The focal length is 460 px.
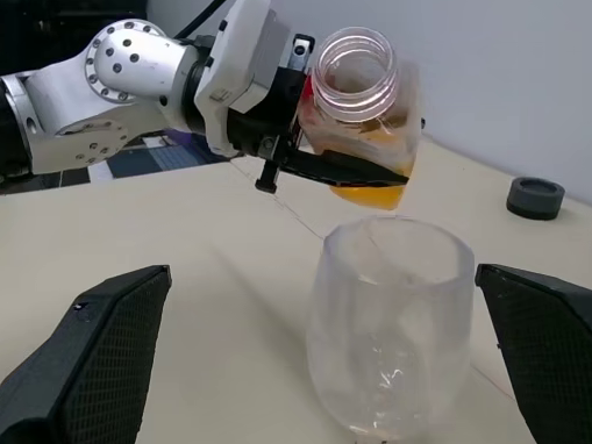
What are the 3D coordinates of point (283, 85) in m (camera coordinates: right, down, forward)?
(-0.007, -0.075, 0.253)

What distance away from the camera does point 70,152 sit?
10.66 inches

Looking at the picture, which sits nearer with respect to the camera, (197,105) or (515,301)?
(515,301)

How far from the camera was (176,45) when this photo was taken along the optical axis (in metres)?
0.27

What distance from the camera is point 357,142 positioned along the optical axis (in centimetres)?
24.2

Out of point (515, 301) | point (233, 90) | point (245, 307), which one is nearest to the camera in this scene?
point (515, 301)

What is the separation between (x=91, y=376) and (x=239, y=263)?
41.2cm

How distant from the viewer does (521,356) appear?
8.7 cm

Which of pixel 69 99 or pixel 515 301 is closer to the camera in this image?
pixel 515 301

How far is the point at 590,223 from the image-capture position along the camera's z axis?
1.880ft

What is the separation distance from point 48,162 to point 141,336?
0.23 meters

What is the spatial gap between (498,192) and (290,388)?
1.505 ft

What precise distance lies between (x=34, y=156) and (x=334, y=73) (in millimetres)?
176

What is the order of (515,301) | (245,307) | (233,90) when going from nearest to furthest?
(515,301), (233,90), (245,307)

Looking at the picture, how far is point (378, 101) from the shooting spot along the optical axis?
223 mm

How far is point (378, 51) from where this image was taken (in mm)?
222

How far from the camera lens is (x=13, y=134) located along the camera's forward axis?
0.822 feet

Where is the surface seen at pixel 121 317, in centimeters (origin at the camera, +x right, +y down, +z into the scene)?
(-2.8, 1.6, 7.3)

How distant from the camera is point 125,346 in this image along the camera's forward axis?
0.241 feet

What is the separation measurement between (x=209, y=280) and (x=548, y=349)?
38.7 cm

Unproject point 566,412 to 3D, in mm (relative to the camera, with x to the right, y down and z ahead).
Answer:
(43, 30, 73)
